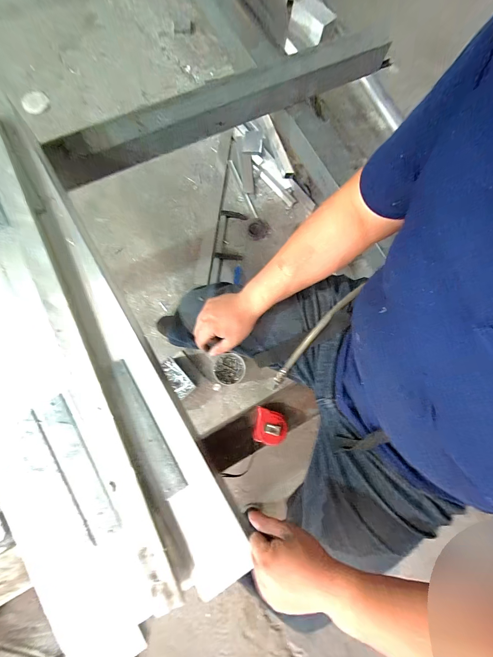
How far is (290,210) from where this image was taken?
123.5cm

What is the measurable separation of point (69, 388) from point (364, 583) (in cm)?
49.5

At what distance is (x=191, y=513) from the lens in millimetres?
400

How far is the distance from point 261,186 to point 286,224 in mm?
233

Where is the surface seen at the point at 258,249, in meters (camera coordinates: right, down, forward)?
(0.049, -0.351, 1.160)

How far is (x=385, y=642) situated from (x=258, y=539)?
6.17 inches

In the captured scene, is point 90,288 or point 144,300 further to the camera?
point 144,300

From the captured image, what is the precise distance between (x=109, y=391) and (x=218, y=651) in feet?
3.402

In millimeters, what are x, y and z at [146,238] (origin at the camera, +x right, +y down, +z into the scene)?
(-428, -380, 1072)

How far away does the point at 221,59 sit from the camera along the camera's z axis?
1615mm

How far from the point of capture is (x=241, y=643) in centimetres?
78.6

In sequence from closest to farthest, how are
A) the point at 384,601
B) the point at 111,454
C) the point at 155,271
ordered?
1. the point at 384,601
2. the point at 111,454
3. the point at 155,271

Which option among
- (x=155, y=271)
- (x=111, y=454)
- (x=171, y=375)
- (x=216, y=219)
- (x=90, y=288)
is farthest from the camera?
(x=216, y=219)

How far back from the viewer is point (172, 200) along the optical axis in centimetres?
108.3

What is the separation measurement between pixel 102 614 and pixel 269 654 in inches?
34.22

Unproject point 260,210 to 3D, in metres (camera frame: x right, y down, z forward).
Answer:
(0.061, -0.550, 1.212)

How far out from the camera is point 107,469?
1.269ft

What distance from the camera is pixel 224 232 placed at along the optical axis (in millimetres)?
1139

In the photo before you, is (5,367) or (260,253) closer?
(5,367)

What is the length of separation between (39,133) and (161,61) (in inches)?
30.09

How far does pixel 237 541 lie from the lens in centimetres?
39.9

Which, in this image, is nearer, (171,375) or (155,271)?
(171,375)

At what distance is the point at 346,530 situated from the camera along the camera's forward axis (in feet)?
1.313
